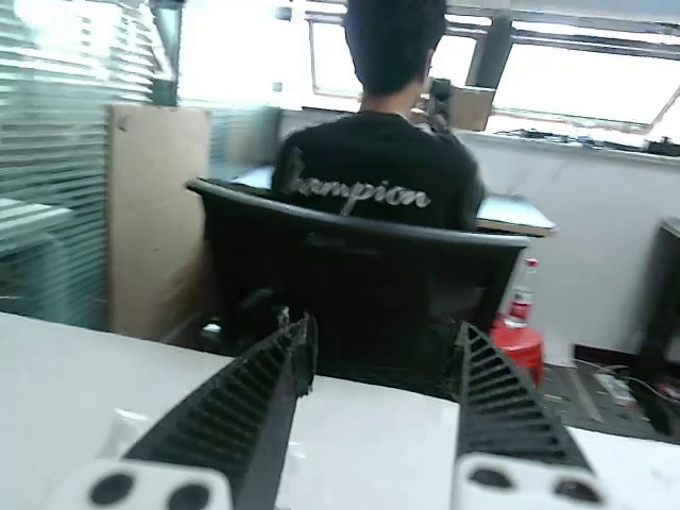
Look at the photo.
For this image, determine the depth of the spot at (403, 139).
Somewhere near 791 mm.
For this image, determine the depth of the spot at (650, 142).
Somewhere near 1761 mm.
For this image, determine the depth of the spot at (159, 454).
Somewhere near 81 mm.
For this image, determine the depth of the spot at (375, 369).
Somewhere near 738 mm.
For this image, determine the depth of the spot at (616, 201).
Somewhere near 1804 mm.
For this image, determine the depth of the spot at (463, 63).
Somewhere near 1886 mm.
